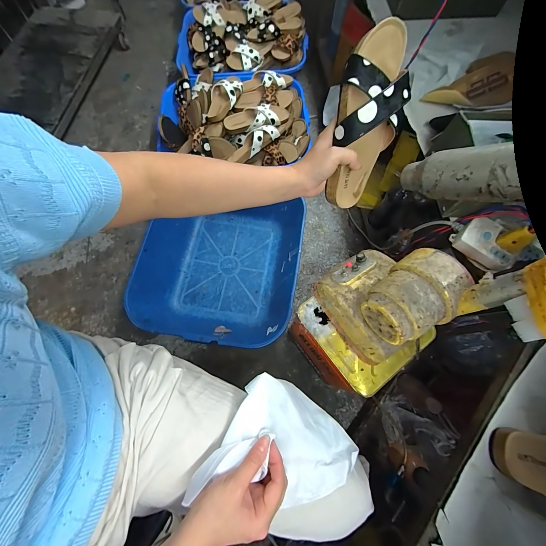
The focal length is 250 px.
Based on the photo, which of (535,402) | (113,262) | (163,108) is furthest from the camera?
(163,108)

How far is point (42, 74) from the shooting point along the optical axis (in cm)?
119.5

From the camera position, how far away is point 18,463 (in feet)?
0.550

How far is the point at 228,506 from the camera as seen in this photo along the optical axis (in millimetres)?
268

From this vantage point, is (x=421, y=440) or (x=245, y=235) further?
(x=245, y=235)

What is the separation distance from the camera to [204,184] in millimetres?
345

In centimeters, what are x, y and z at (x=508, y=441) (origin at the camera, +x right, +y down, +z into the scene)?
(34.6, 24.7, 36.9)

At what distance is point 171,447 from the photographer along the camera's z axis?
0.335 metres

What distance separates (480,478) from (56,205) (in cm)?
62.1

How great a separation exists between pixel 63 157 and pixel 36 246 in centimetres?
7.9

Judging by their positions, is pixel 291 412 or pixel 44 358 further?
pixel 291 412

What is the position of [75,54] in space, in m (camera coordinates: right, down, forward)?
(-0.986, -1.092, 1.259)

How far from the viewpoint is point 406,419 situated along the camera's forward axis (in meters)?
0.763

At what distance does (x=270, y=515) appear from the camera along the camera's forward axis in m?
0.272

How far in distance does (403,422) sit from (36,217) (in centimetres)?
94.2

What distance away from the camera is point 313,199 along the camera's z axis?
112.3 centimetres

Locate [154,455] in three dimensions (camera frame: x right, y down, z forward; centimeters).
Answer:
(-15.7, 24.1, 33.2)

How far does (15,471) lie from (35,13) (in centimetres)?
241.1

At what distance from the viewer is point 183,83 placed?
1.049 metres

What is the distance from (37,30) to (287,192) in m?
2.105

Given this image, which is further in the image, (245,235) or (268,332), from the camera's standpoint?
(245,235)

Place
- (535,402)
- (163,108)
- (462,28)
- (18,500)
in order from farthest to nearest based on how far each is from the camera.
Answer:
(163,108) → (462,28) → (535,402) → (18,500)

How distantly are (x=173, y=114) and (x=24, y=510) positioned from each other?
1.326 m
